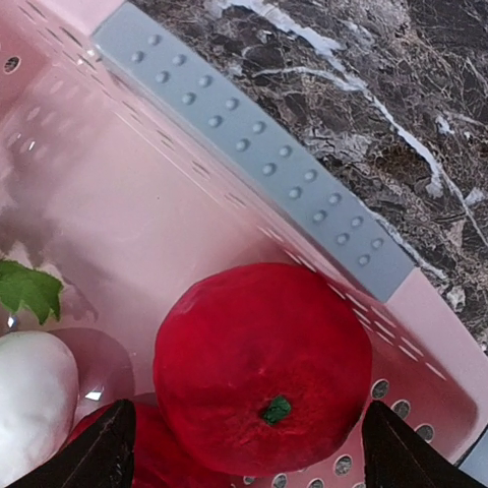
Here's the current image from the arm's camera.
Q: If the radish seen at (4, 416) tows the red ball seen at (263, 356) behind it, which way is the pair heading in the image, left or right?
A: left
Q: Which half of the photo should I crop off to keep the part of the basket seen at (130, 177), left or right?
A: right
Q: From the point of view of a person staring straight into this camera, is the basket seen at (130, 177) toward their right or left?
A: right
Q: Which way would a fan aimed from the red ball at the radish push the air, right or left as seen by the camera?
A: left
